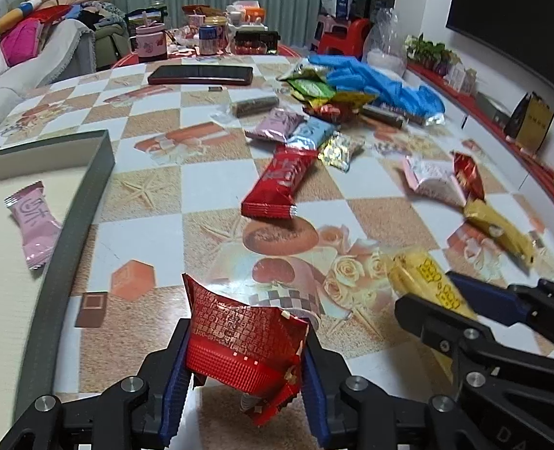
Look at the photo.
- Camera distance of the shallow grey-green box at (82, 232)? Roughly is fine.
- Approx. 0.17 m.
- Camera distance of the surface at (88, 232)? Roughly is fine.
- Approx. 0.19 m.
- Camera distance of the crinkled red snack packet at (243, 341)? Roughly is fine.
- Approx. 0.09 m.
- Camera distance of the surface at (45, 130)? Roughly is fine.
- Approx. 0.30 m.
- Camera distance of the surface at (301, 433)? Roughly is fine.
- Approx. 0.12 m.
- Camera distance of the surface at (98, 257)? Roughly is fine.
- Approx. 0.17 m.
